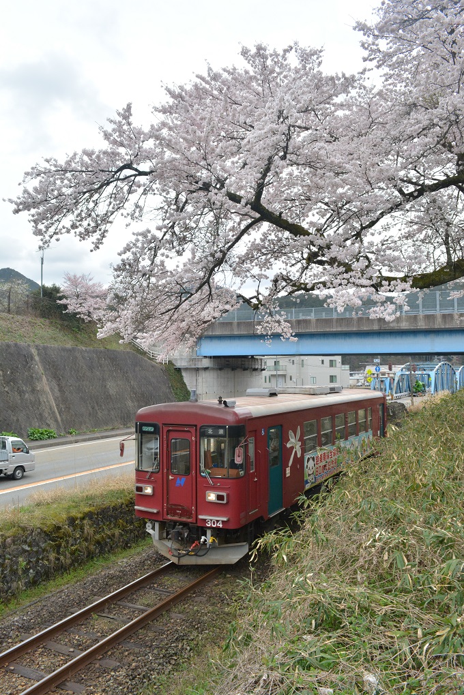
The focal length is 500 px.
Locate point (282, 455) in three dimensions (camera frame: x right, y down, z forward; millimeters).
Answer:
(939, 2025, 9375)

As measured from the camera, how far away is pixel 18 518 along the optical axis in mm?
8562

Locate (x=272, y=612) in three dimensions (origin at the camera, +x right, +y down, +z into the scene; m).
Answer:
(0.34, 2.20, 4.16)

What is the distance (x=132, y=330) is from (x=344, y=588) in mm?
8955

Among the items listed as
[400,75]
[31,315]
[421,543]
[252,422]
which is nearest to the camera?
[421,543]

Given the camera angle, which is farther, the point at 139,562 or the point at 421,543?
the point at 139,562

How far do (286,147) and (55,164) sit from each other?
14.4 feet

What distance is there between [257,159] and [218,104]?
8.50 feet

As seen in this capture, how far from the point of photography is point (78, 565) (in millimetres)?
8781

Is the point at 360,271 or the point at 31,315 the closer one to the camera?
the point at 360,271

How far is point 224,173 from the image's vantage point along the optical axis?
916cm

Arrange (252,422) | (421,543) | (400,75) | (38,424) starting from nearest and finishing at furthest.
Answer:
(421,543) → (252,422) → (400,75) → (38,424)

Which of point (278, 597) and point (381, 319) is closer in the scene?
point (278, 597)

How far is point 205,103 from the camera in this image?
413 inches

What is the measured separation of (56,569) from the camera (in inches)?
331

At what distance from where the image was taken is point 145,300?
10750 mm

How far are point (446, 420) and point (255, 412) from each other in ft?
12.6

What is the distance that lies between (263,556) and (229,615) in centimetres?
225

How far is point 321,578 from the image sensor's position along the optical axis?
4.30 m

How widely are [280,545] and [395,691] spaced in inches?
92.5

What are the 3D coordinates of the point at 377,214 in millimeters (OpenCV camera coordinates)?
(2890, -2658, 9977)

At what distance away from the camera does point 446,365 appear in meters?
41.2

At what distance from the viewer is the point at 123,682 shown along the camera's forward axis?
18.0 ft
